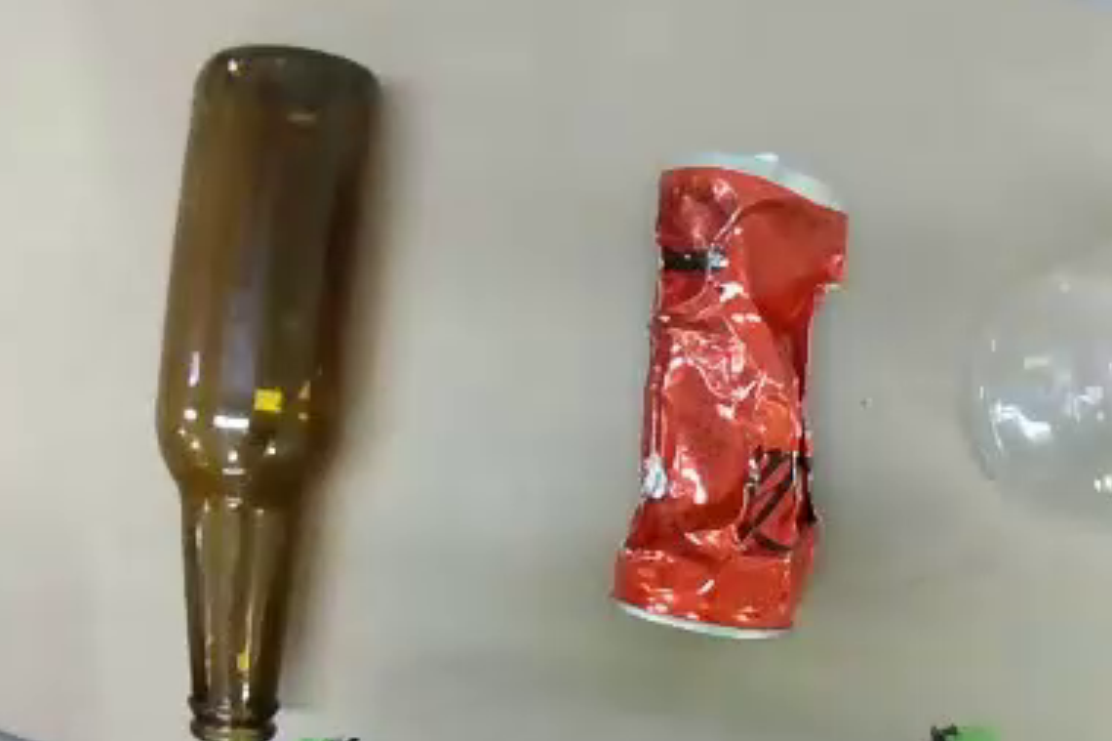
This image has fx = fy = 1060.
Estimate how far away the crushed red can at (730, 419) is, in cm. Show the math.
Actual size ≈ 11.7 cm
Edges: (706, 627), (759, 173)
Apparent size = sqrt((759 - 706)^2 + (627 - 173)^2) = 457 px
Distance from the camera = focal length * actual size / apparent size = 1060 * 11.7 / 457 = 27.1 cm
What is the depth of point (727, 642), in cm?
31.8
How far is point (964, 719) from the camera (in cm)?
31.9
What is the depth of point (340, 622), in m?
0.318
